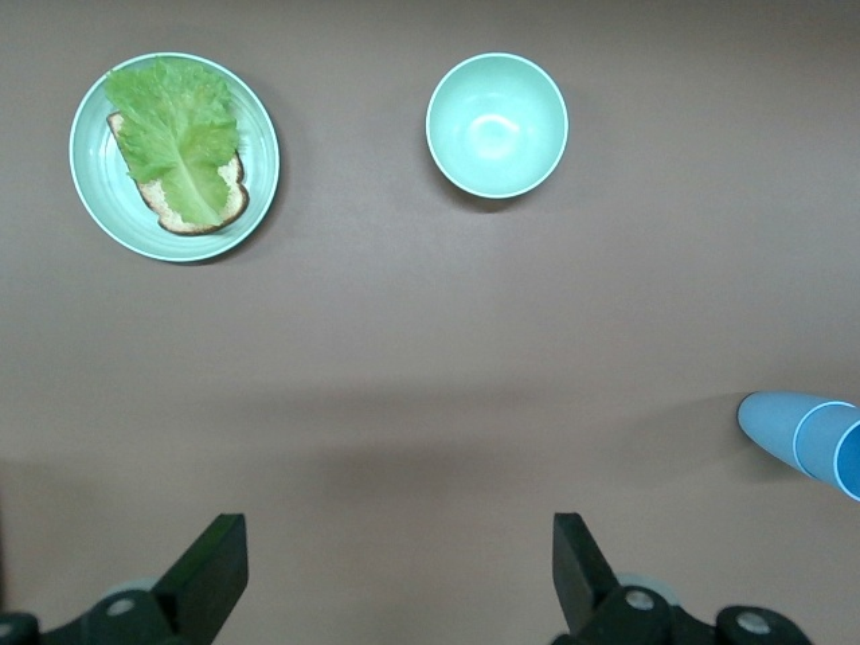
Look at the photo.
If the robot picked up the green plate at pixel (109, 194), would it need to carry it left or right to reach the cup?
Right
For the mint-green bowl at pixel (497, 113), the stationary target, which direction must the cup be moved horizontally in the image?
Left
In terms of width, is the mint-green bowl at pixel (497, 113) larger than 5 centimetres? Yes or no?
Yes
which way does the green plate at pixel (109, 194) move in the image to get to the cup, up or down?
Down
If the robot picked up the cup and carried it over to the mint-green bowl at pixel (497, 113), would it move up or down in the image?
Up
